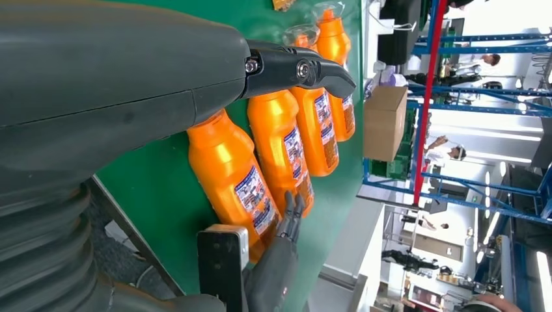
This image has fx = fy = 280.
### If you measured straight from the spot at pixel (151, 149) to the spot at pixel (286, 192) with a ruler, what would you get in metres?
about 0.218 meters

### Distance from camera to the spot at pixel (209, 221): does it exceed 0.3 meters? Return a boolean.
true

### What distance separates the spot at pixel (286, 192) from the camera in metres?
about 0.441 meters

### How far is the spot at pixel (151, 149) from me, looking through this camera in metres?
about 0.293 meters

